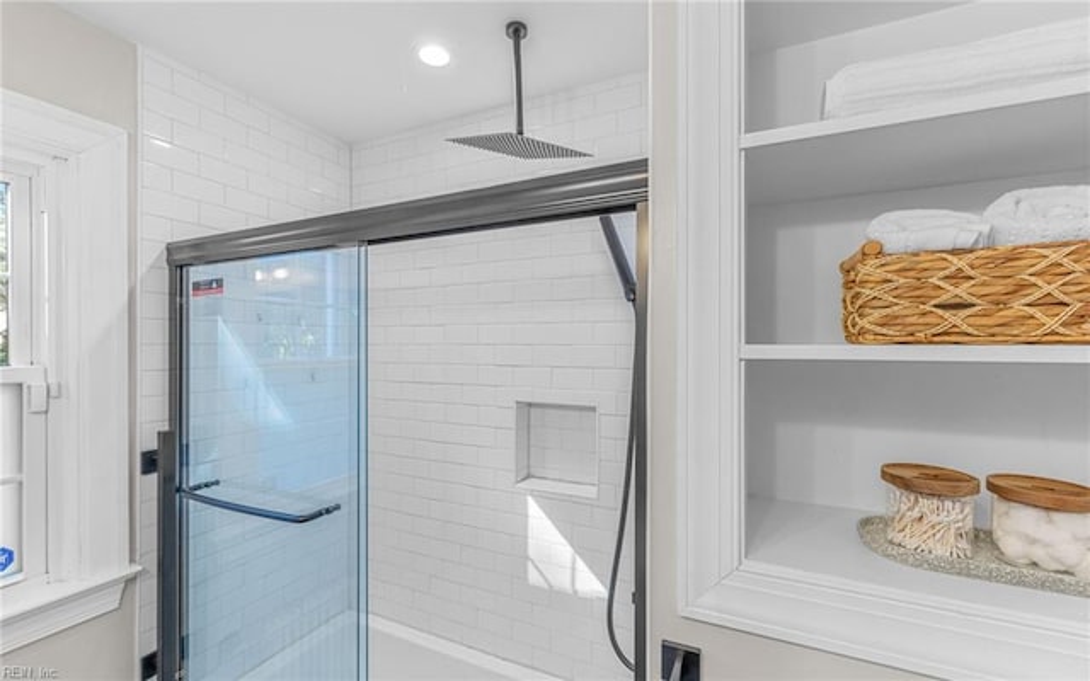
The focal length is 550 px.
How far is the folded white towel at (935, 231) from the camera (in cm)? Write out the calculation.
Edges: (865, 235), (991, 226)
Actual span: about 16.3 cm
Apparent span = sqrt((991 - 865)^2 + (235 - 226)^2) = 126 px
Depth = focal length * actual span / apparent span = 550 * 16.3 / 126 = 71.2 cm
